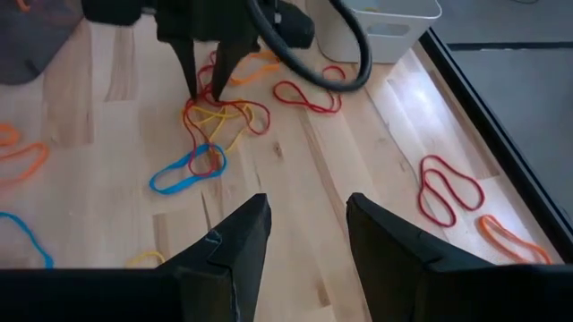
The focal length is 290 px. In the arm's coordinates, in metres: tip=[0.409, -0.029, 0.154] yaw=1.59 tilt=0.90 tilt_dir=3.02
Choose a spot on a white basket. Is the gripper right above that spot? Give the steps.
White basket: at (385, 21)
Going straight down, the gripper lands at: (264, 275)
Gap right in the image ≈ 0.121 m
Gap up in the image ≈ 0.265 m
Image right, in the arm's axes = (cos(yaw), sin(yaw)) = (cos(1.59), sin(1.59)) = (-0.019, 1.000)
Image up, in the arm's axes = (-sin(yaw), cos(yaw)) = (-1.000, -0.019)
Move = gap right × image right + gap up × image up = 0.121 × (-0.019, 1.000) + 0.265 × (-1.000, -0.019) = (-0.267, 0.116) m
Goal = tip + move = (0.409, -0.029) + (-0.267, 0.116) = (0.142, 0.087) m
Distance to move = √((-0.267)² + 0.116²) = 0.291 m
Lined up (within 0.02 m)? 0.291 ≥ 0.02, so no
